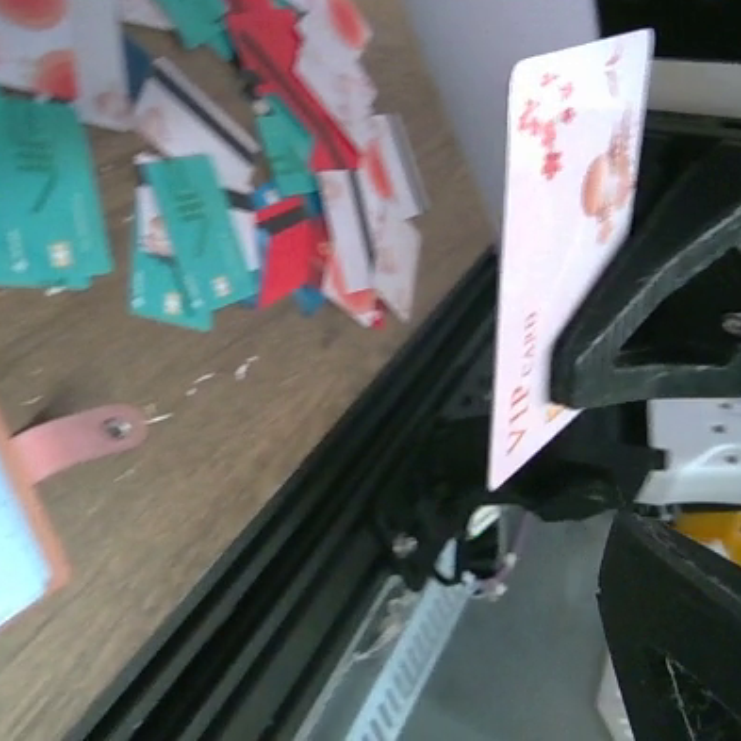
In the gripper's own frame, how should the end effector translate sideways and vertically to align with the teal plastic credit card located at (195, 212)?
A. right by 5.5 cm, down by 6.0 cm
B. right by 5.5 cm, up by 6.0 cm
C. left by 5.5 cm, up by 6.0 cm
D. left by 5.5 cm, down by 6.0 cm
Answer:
D
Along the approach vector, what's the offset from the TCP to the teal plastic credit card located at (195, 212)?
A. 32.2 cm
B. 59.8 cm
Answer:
A
